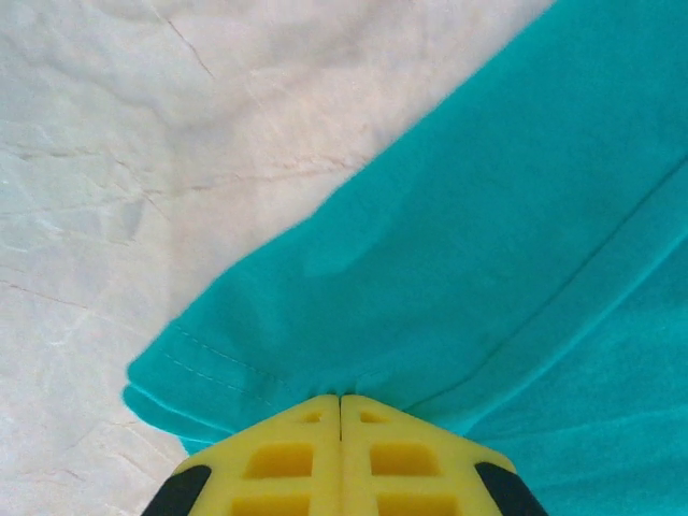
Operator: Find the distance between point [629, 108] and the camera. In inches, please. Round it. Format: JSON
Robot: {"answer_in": 3}
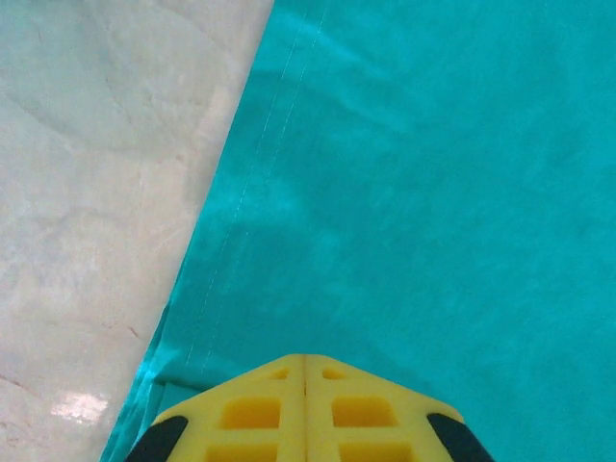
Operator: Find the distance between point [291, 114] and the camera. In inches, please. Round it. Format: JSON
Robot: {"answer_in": 5}
